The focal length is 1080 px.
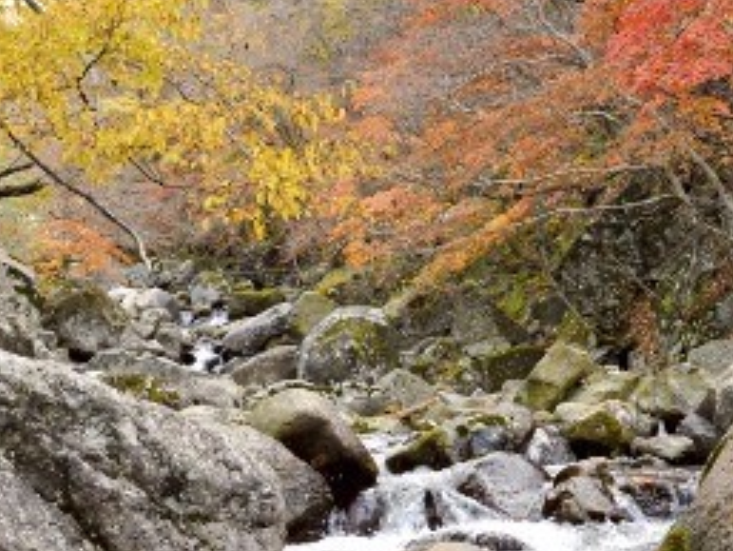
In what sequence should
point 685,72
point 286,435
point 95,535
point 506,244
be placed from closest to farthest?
point 95,535 → point 286,435 → point 685,72 → point 506,244

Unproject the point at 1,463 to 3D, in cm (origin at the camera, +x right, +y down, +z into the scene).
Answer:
(-176, 91, 522)

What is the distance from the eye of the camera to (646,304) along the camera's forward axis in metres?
17.6

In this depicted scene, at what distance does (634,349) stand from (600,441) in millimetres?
6027

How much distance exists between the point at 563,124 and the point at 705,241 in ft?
10.8

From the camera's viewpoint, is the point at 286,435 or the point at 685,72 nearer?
the point at 286,435

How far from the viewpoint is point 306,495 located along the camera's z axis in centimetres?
946

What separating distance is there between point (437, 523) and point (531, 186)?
23.9ft

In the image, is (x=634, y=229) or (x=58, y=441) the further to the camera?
(x=634, y=229)

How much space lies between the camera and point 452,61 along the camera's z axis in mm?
18040

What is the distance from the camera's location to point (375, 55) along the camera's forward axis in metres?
25.0

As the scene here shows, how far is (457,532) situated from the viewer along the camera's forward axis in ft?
28.9

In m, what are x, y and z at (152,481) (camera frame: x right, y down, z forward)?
(-1.09, 1.05, 5.50)

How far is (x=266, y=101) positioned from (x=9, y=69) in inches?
77.0

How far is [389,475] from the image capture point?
10.8 meters

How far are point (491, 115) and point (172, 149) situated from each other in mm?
8643

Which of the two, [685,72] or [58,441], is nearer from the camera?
[58,441]

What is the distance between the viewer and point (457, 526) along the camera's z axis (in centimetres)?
926

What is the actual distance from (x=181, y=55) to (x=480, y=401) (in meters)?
8.60

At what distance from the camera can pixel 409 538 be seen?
9294mm

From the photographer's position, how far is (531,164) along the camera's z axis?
15.9 m

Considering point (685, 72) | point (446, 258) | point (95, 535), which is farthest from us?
point (446, 258)

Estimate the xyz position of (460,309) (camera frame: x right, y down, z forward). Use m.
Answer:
(1.81, 0.66, 20.60)
